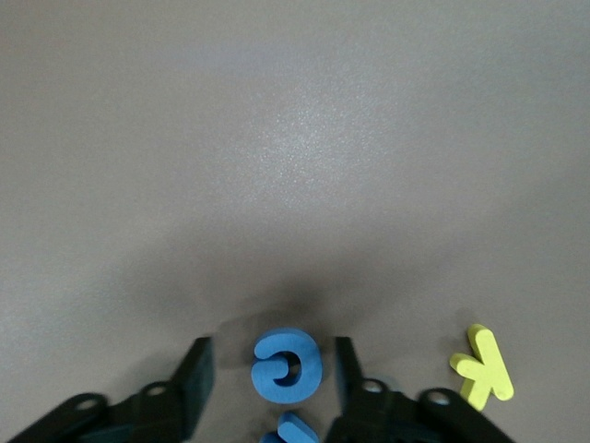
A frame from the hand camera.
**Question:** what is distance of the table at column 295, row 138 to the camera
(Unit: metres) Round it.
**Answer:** 0.15 m

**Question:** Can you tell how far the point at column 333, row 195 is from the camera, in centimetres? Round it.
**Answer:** 16 cm

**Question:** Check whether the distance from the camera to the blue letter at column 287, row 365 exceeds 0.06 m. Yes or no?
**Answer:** yes

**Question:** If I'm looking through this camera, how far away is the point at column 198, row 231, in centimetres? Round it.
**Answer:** 16 cm

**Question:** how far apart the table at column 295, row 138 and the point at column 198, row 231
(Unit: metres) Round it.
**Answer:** 0.06 m

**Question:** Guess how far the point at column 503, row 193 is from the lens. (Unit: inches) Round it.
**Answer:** 6 in

